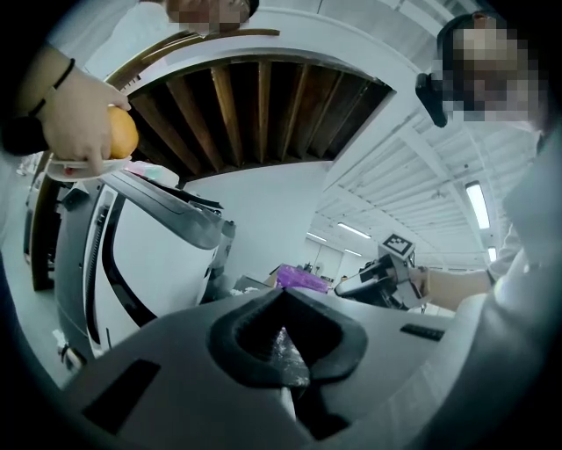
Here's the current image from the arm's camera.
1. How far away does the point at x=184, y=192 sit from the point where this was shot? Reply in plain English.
About 43.4 cm.
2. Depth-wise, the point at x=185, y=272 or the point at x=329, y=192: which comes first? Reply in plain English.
The point at x=185, y=272 is closer to the camera.
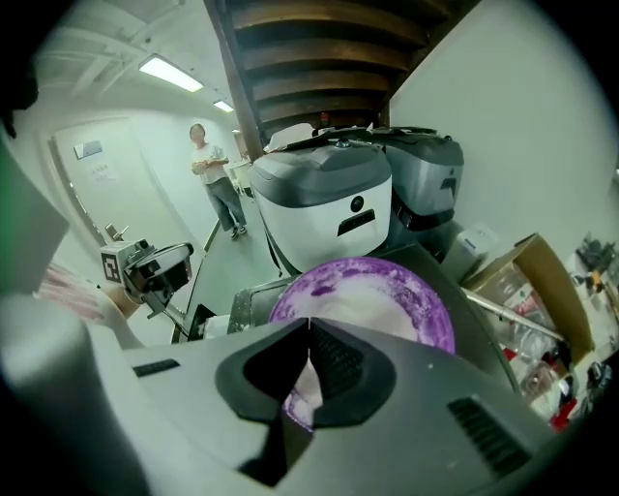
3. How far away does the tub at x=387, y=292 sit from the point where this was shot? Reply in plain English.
About 17.0 cm.
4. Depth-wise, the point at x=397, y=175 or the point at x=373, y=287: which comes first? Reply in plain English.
The point at x=373, y=287 is closer to the camera.
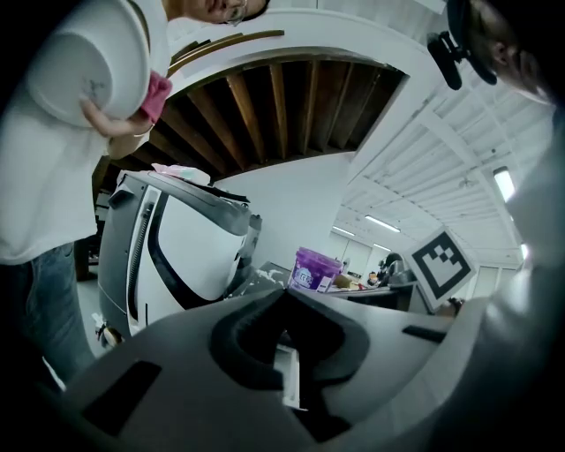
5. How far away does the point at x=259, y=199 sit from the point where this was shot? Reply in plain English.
About 170.7 cm.
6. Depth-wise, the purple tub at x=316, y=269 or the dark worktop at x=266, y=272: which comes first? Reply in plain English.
The purple tub is closer to the camera.
